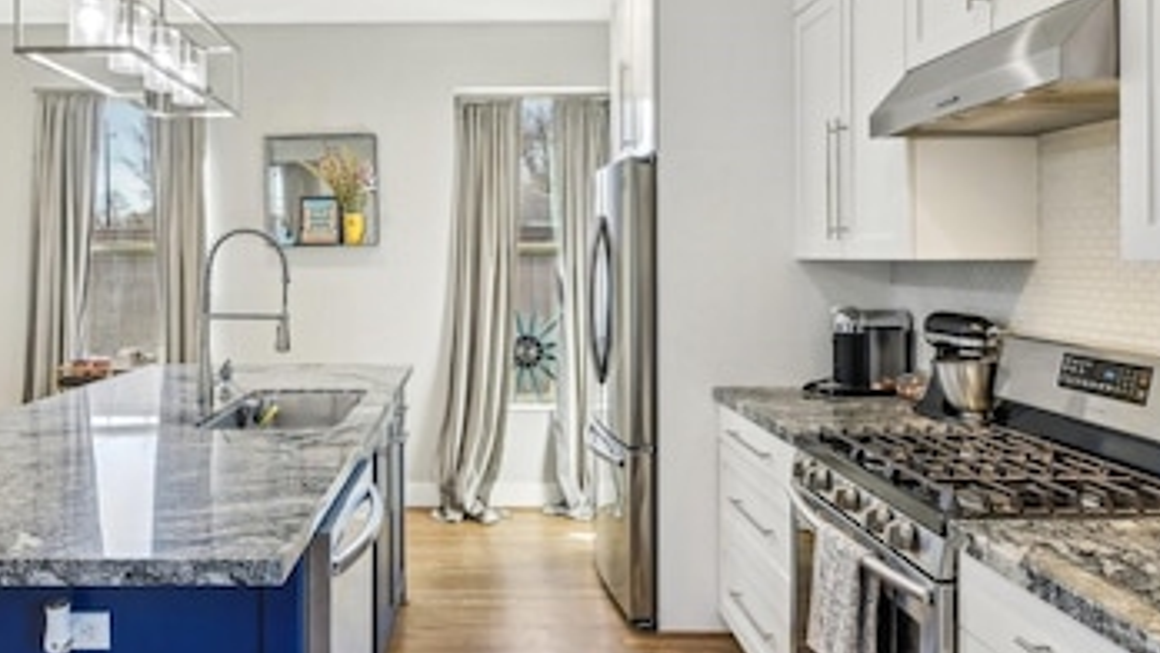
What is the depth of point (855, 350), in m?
3.402
